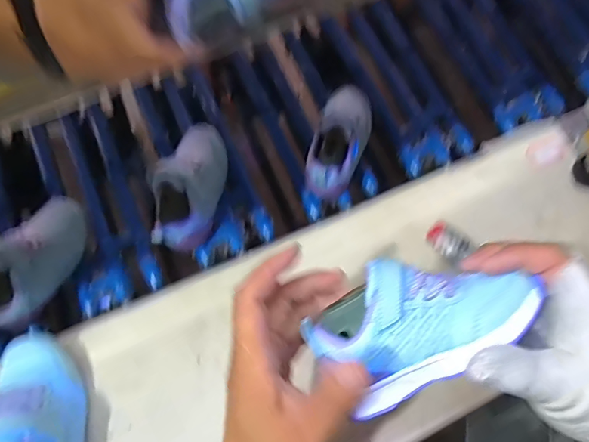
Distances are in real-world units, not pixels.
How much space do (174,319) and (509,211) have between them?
0.365 metres

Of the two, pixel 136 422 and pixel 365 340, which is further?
pixel 136 422

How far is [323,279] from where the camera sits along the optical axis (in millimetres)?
328

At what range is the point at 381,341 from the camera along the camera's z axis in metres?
0.272

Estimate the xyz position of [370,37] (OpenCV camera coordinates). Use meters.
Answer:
(0.111, -0.258, 0.645)

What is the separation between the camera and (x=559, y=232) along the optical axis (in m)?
0.438

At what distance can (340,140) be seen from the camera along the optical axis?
504mm

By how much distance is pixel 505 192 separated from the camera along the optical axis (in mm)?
458

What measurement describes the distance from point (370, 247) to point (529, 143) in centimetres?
21.4

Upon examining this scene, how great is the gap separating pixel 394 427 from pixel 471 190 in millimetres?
259

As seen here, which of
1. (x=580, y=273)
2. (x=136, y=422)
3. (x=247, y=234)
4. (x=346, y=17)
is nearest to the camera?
(x=580, y=273)

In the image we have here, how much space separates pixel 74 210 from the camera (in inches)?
22.06

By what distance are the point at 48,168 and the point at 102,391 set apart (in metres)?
0.309

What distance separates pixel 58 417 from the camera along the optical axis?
393 millimetres

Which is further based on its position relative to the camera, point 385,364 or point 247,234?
point 247,234

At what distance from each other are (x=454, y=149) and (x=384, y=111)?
11.2 centimetres

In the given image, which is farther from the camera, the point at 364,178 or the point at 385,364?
the point at 364,178

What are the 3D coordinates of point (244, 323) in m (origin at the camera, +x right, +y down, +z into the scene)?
(-0.030, 0.065, 0.281)

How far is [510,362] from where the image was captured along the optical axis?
9.30 inches

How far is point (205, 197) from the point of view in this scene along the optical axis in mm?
529

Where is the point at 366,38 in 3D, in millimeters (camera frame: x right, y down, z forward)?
(105, -256, 646)

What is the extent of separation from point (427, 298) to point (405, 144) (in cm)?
33.7

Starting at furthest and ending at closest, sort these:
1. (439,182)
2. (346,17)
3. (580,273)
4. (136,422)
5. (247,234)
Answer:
1. (346,17)
2. (247,234)
3. (439,182)
4. (136,422)
5. (580,273)
